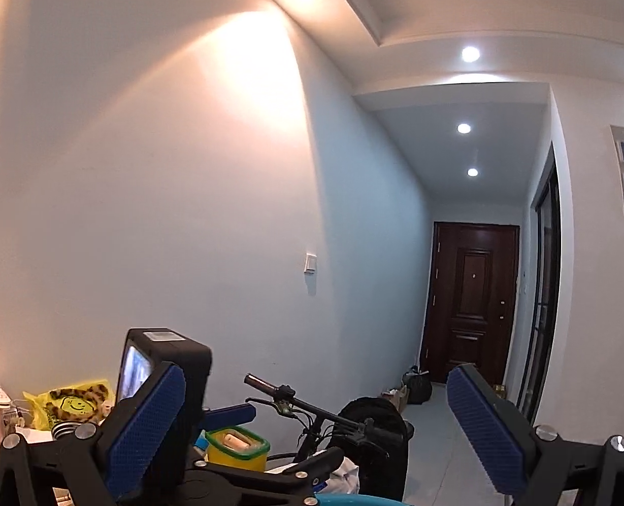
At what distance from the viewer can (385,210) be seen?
240.3cm

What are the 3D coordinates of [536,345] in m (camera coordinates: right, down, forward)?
(1.942, 0.756, 2.094)

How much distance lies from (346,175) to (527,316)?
2.320 metres

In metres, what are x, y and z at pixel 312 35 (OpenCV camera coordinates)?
(0.002, -1.194, 1.409)

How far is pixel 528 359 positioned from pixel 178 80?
3.295 metres

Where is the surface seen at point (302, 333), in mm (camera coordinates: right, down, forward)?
(-45, 396, 1500)

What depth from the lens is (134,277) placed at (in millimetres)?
774

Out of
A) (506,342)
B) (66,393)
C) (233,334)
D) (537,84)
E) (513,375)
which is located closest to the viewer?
(66,393)

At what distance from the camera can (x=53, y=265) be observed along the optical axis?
0.566m

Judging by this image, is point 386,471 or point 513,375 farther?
point 513,375

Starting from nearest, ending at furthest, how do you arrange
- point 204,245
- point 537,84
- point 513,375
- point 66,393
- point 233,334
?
point 66,393 < point 204,245 < point 233,334 < point 537,84 < point 513,375

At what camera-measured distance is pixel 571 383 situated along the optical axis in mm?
963

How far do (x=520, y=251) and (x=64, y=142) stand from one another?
169.04 inches

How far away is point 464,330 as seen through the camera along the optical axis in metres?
3.583

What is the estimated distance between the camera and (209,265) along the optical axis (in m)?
1.012

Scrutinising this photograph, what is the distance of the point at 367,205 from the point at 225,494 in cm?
205.1

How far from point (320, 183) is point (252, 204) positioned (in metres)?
0.508

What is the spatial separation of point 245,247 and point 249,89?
0.626 metres

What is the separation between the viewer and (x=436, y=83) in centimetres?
154.5

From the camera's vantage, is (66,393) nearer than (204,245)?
Yes

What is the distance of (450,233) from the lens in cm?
390.9

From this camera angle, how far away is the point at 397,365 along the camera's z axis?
9.866 feet

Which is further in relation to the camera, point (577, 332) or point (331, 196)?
point (331, 196)
